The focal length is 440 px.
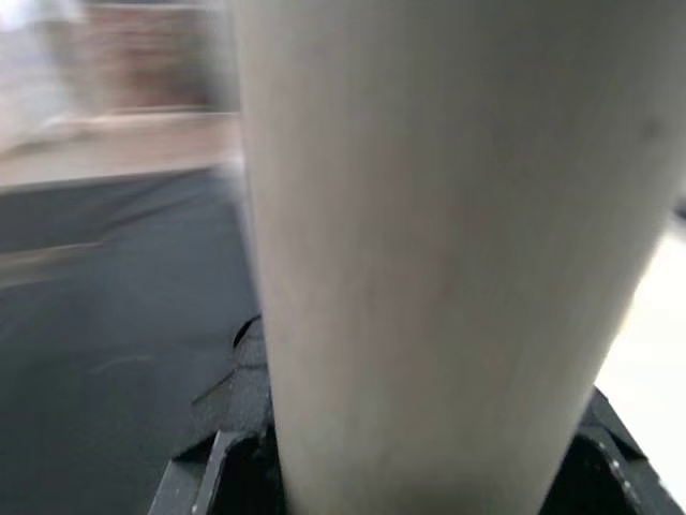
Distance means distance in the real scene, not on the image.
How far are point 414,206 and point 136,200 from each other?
49.8 cm

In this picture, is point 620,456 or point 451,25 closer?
point 451,25

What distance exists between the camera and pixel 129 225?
43.2 cm

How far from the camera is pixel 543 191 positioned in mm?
41

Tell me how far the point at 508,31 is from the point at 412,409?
1.64 inches

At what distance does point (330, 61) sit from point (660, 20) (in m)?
0.027

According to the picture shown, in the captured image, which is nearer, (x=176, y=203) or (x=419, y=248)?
(x=419, y=248)

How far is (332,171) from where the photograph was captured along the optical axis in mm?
44

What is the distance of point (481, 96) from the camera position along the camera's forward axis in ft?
0.124

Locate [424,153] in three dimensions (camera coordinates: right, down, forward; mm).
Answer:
(8, -9, 41)

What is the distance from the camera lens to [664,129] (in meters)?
0.040

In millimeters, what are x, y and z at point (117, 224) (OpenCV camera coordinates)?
(-225, -29, 435)

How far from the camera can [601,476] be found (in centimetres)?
6.0

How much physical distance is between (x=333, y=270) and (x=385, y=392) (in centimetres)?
1.7

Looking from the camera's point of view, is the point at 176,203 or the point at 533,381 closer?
the point at 533,381

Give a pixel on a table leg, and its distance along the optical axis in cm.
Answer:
(428,246), 4.4 cm

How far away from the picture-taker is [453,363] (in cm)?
5.0

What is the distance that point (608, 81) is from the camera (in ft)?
0.121
